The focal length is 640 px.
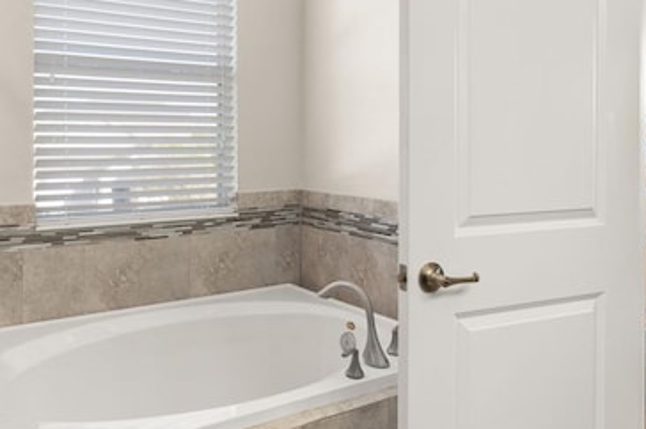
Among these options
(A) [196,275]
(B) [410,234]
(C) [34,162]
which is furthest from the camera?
(A) [196,275]

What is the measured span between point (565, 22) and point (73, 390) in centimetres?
200

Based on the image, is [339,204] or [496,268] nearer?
[496,268]

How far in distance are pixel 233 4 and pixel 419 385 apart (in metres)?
2.06

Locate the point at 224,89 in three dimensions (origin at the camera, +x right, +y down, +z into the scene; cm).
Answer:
(-47, -60, 299)

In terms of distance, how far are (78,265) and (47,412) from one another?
608 mm

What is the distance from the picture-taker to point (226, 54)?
9.75ft

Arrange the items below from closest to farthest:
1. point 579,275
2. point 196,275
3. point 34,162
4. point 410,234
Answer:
point 410,234 → point 579,275 → point 34,162 → point 196,275

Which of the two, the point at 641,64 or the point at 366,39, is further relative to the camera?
the point at 366,39

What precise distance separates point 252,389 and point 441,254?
1.41 m

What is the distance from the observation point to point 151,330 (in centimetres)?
258

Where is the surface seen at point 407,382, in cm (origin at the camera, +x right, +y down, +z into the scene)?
(19, 39, 159)

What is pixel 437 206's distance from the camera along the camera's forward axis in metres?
1.57

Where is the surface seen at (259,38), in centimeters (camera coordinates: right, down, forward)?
(-31, -86, 305)

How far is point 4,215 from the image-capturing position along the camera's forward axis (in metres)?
2.40

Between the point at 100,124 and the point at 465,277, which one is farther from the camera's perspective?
the point at 100,124

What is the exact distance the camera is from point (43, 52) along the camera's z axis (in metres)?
2.44

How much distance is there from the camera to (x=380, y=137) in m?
2.82

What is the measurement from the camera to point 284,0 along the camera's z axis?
3112mm

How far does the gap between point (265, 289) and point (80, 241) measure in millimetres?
948

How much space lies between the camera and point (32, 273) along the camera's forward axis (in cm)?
246

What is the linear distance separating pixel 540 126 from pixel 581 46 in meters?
0.26

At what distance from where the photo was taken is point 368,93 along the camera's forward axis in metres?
2.86
